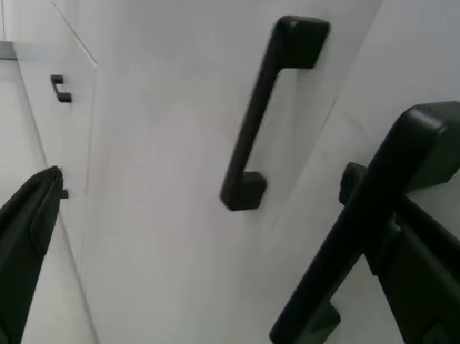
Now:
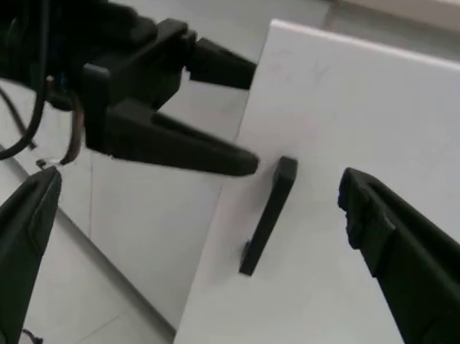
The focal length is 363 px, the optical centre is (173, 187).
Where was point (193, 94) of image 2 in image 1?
[192, 108]
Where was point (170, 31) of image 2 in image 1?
out of view
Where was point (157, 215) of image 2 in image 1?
[134, 296]
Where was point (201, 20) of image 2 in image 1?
out of view
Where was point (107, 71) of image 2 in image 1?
out of view
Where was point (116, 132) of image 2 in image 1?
moved
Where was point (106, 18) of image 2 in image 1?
out of view
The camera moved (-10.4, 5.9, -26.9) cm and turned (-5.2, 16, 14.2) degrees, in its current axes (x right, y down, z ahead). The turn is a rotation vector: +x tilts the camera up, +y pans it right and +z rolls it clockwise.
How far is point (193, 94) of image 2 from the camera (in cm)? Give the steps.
Match in image 1: (192, 108)
Lens distortion: small
With the camera's turn undone = (192, 108) rotated by (5.2, -16, -14.2) degrees = (64, 80)
Parallax in x = 64 − 193 = -129 px
Pixels from centre = 64 − 173 = -109 px
Depth = (focal length × move right − pixels from centre × move ahead) / parallax = (363 × (-10.4) − (-109) × (-26.9)) / (-129) = (-3775.2 − 2932.1) / (-129) = -6707.3 / (-129) = 52.0 cm
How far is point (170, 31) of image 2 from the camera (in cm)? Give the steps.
Match in image 1: out of view, so can't triangulate
Depth by eye ≈ 23.4 cm
